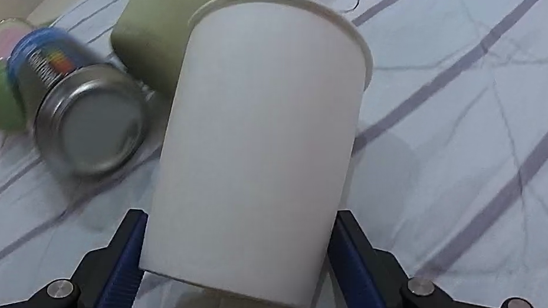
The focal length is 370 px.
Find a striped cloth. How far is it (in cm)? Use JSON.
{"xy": [501, 165], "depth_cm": 10.8}
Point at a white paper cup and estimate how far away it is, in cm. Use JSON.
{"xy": [275, 75], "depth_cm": 9.9}
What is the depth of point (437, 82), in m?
0.145
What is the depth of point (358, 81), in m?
0.113
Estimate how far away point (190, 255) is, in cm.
8.6
